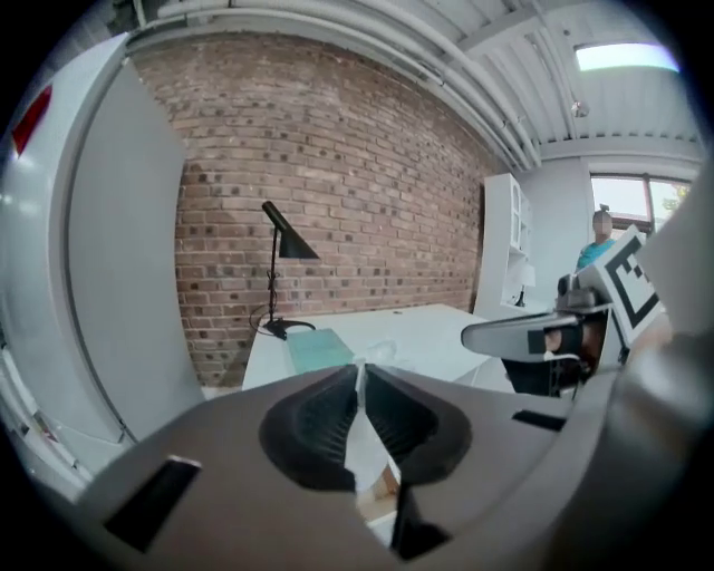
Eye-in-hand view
Verify: pixel (426, 243) has smaller depth from the camera than pixel (290, 205).
1) No
2) Yes

1

Compare the depth of pixel (300, 146) and pixel (402, 245); which is closer to the camera?
1) pixel (300, 146)
2) pixel (402, 245)

1

What is the depth value of pixel (423, 329)?
1) 121.6 cm
2) 75.5 cm
3) 195.8 cm

2

Compute the depth of pixel (502, 299) in camera coordinates.
1) 121.2 cm
2) 59.4 cm
3) 247.3 cm

1

